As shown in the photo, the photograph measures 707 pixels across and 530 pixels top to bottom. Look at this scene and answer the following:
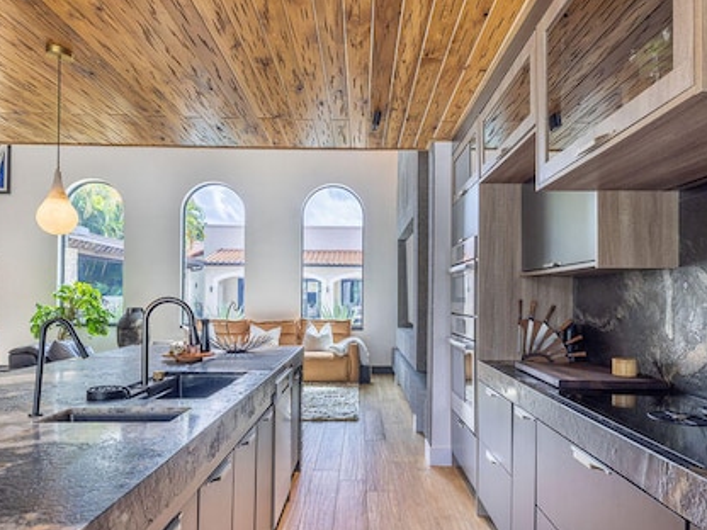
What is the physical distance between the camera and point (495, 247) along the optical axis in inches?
108

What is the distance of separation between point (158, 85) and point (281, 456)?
218 cm

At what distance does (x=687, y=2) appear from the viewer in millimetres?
1092

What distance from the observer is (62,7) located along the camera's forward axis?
89.2 inches

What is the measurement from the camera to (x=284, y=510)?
2.75m

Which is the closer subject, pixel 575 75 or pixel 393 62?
pixel 575 75

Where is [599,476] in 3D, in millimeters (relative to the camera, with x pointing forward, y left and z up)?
(1269, -648, -559)

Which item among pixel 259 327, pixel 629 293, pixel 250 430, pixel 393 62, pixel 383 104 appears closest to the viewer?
pixel 250 430

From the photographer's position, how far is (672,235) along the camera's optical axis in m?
1.83

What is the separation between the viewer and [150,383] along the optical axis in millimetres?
1900

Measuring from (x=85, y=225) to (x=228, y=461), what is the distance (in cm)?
802

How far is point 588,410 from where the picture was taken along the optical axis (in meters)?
1.42

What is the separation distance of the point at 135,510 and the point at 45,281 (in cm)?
865

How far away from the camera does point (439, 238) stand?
11.8 ft

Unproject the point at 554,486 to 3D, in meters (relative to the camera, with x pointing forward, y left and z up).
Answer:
(1.58, -0.66, -0.73)

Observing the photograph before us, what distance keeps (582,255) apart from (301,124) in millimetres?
2246

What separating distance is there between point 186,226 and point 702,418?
25.9ft

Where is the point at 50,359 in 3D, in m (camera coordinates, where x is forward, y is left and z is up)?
(4.51, 2.68, -0.85)

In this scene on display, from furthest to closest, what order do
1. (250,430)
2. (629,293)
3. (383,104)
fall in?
(383,104)
(629,293)
(250,430)

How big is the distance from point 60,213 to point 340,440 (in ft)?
8.81

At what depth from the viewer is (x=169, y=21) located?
234 centimetres

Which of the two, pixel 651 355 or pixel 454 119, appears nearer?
pixel 651 355

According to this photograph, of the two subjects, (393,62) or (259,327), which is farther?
(259,327)
